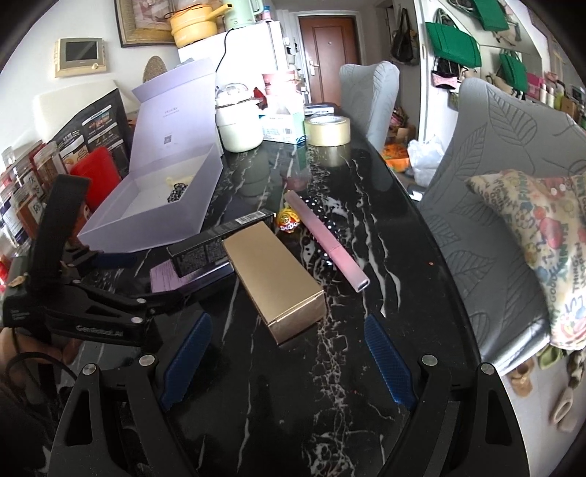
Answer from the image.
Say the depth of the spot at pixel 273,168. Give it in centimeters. about 38.7 cm
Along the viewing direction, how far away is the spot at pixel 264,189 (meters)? about 0.336 m
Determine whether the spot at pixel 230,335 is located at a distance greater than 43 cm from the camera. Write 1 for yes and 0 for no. 0
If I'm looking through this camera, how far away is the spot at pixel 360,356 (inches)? about 5.8 in
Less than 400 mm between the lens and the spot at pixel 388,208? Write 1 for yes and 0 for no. 1
